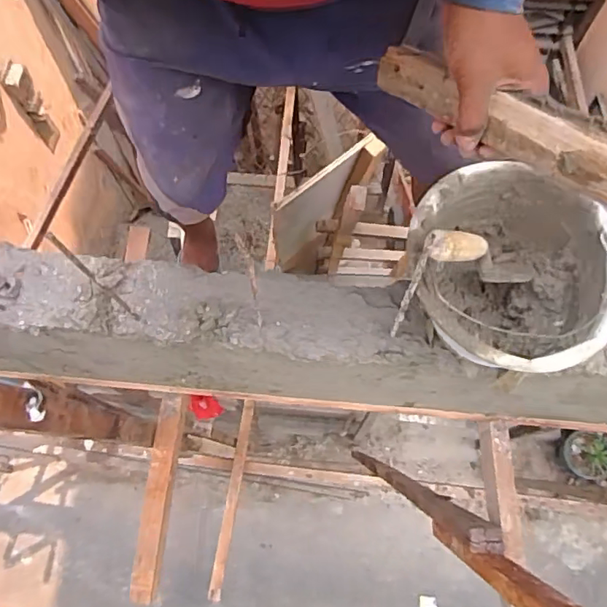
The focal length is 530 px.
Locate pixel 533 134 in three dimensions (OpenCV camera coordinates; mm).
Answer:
(169, -125, 388)

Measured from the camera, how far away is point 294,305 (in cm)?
76.0

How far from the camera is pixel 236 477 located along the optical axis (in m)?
2.11

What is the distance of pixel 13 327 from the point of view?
30.27 inches

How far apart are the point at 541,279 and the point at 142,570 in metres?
0.83

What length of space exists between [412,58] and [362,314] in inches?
14.39

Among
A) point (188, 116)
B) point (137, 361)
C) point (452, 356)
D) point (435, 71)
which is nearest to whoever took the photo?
point (435, 71)

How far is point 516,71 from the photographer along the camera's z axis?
1.325ft

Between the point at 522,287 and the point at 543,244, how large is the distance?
0.204 feet

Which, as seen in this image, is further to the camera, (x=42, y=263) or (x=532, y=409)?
(x=532, y=409)

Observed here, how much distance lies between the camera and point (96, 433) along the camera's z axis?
2.590 ft

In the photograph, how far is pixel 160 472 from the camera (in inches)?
40.57

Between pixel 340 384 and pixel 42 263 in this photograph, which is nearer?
pixel 42 263

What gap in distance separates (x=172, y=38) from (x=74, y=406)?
1.593 ft

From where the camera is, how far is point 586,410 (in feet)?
3.03

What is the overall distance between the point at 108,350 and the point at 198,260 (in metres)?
0.35

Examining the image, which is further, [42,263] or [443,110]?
[42,263]

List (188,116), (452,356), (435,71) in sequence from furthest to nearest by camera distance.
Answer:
(452,356) → (188,116) → (435,71)

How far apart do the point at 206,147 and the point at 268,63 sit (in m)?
0.16

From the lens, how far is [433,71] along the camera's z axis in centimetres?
45.7

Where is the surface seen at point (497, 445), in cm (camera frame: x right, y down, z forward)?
(37.4, 27.2, 104.6)

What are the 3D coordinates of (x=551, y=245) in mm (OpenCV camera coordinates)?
(309, -74, 665)

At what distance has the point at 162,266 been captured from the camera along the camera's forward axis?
78.4 centimetres
